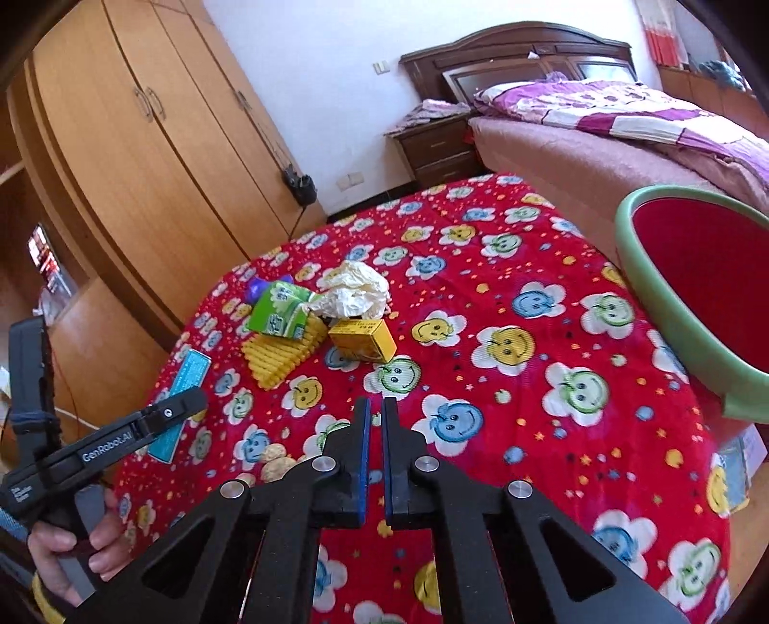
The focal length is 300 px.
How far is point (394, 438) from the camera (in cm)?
9.1
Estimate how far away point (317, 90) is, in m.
1.40
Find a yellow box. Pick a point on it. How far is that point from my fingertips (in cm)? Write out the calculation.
Where the fingertips would meet: pixel (380, 410), depth ≈ 12.9 cm
Yellow box: pixel (359, 339), depth ≈ 19.6 cm
Forward = object depth − fingertip depth = 19.6 − 12.9 = 6.7 cm
Right of the fingertips ≈ -1.3 cm
Down from the fingertips ≈ -3.0 cm
Straight-line distance = √(forward² + right² + down²) = √(6.7² + (-1.3)² + (-3.0)²) = 7.5 cm
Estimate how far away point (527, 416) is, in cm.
13.4
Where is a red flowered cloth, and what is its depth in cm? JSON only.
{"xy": [514, 323], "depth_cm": 17.7}
